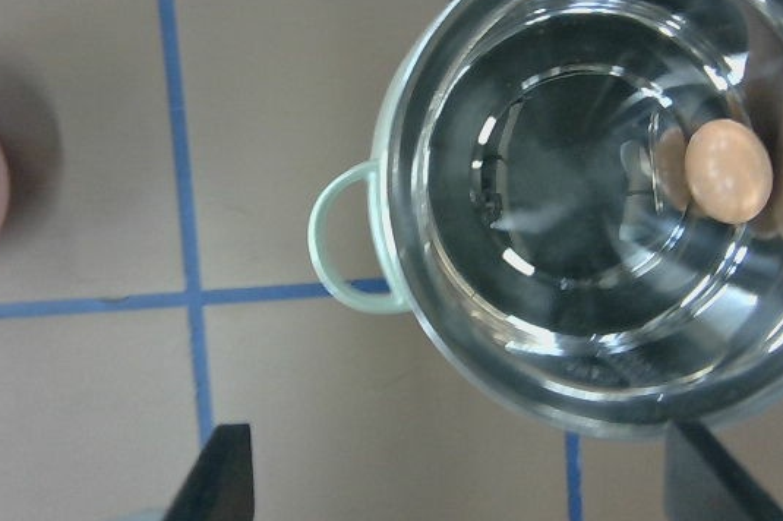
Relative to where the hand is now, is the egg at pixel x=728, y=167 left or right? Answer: right
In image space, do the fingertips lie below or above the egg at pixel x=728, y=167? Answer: below
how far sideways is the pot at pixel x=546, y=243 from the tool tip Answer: 7.5 cm to the right
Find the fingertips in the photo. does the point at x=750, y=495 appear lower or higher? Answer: lower
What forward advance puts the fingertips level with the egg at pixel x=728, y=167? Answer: 21.4 cm
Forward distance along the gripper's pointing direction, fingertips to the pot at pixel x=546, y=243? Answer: 24.9 cm
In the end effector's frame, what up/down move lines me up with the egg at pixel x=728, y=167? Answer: 5.0 cm up
